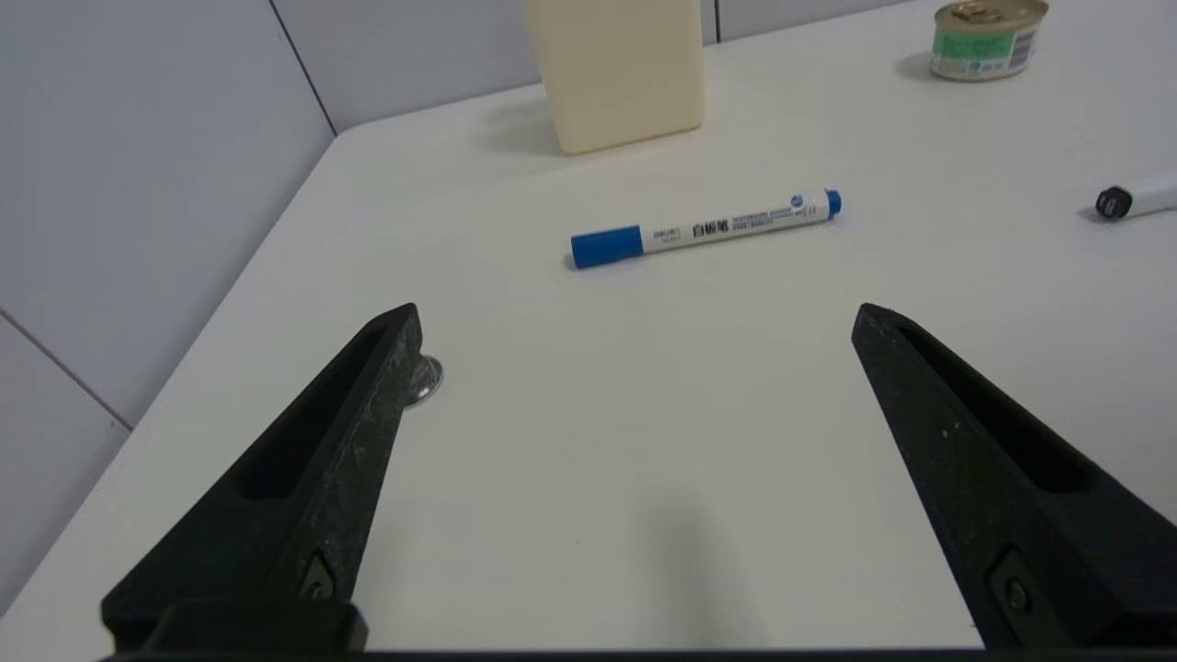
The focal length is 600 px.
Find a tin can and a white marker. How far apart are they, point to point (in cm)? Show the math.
Tin can: at (987, 28), depth: about 38.4 cm
White marker: at (607, 246), depth: about 32.4 cm
Difference across the image: about 29.4 cm
Depth difference = 38.4 - 32.4 = 6.0 cm
Straight-line distance = sqrt(difference across the image^2 + depth difference^2) = sqrt(29.4^2 + 6.0^2) = 30.0 cm
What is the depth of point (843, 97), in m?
0.43
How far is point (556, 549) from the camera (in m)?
0.20
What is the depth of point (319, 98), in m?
0.60
